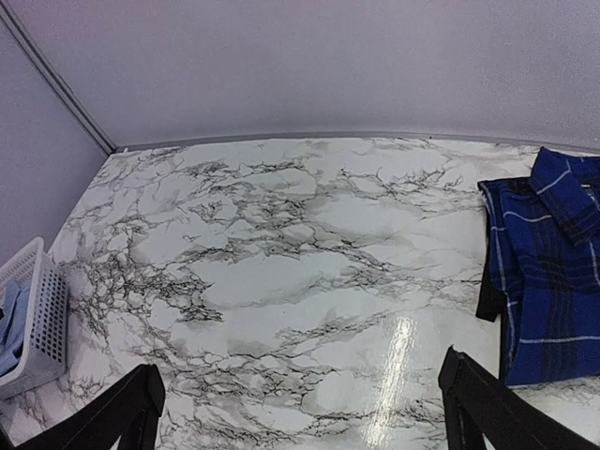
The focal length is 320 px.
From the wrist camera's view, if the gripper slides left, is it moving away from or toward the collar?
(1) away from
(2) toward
1
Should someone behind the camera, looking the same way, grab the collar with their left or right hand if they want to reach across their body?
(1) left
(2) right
1
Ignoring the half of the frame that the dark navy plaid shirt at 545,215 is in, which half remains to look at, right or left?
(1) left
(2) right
1
